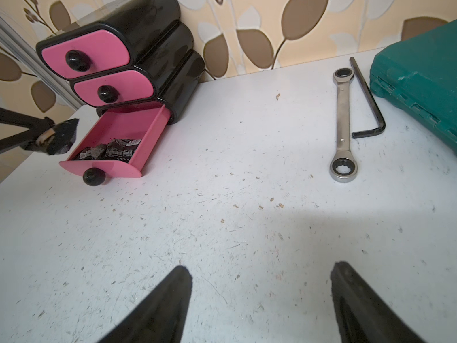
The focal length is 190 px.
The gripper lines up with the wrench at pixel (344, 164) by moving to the right.
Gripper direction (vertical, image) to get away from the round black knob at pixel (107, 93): down.
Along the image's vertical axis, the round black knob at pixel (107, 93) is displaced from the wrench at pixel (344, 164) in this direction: up.
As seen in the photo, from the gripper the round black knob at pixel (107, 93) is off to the left.
